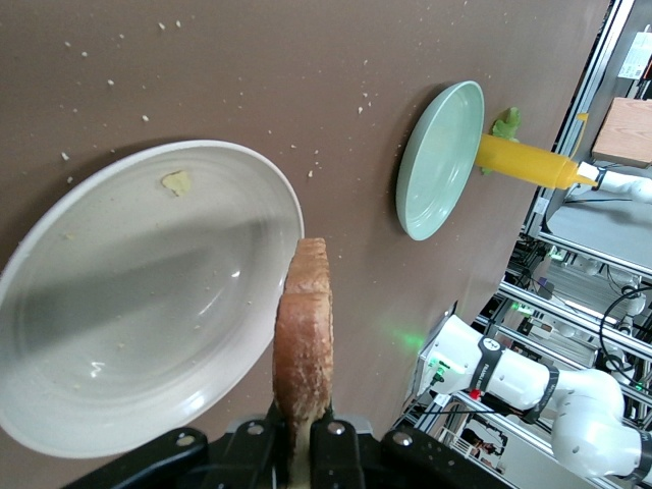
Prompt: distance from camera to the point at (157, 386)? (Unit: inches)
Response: About 10.3 inches.

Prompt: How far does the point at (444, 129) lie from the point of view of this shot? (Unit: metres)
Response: About 0.482 metres.

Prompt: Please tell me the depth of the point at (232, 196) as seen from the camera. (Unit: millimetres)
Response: About 254 millimetres.

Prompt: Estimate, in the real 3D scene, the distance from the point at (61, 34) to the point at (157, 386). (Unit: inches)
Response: About 8.2 inches.

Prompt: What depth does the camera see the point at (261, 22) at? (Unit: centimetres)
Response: About 22.9 centimetres.

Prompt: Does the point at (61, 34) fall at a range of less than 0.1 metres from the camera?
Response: No.

